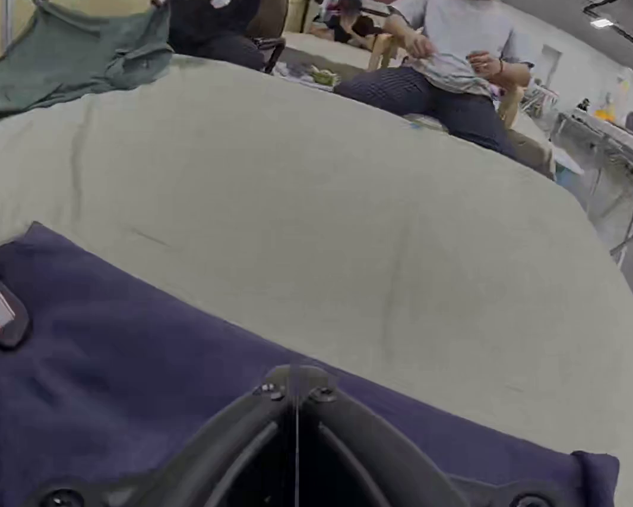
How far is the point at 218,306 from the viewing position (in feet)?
0.810

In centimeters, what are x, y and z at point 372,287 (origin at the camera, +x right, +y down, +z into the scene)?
(5.1, 3.1, 30.3)

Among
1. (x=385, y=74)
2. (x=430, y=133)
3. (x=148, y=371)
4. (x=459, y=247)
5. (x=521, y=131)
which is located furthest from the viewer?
(x=521, y=131)

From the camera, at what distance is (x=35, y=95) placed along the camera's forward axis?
17.43 inches

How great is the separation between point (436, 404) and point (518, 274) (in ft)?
0.794

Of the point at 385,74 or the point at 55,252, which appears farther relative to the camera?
the point at 385,74

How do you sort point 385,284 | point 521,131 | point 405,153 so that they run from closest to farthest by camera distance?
point 385,284 → point 405,153 → point 521,131

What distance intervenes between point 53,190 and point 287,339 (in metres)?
0.297

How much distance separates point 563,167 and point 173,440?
2611 mm

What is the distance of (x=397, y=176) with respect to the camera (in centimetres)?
50.6

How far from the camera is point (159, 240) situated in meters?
0.282

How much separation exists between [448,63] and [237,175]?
0.987m

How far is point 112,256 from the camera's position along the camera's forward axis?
0.252 meters

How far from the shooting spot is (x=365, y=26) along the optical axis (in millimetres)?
2579

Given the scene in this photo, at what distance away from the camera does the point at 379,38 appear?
103.0 cm

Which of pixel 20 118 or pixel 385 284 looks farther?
pixel 20 118

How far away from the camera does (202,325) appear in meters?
0.206

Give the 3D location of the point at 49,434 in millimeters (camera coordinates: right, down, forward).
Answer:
(-143, 103, 129)

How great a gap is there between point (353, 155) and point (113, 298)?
420 mm

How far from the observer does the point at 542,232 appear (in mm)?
498

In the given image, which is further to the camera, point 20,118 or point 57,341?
point 20,118

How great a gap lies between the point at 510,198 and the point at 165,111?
64.5cm

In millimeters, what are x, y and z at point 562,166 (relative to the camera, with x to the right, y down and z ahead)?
(1729, -567, 1907)
